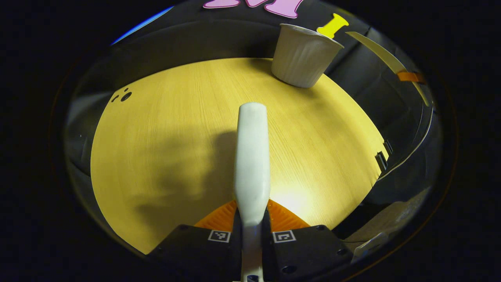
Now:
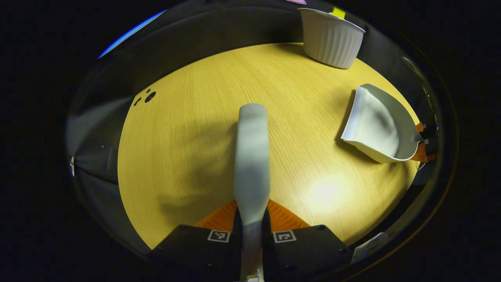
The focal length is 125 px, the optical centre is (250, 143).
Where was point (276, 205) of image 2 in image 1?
on the gripper
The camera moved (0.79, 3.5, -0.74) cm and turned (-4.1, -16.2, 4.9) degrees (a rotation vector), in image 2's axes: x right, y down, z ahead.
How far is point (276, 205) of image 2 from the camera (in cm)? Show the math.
Match in image 1: it moves with the camera, so can't triangulate
Depth ~ 11.9 cm
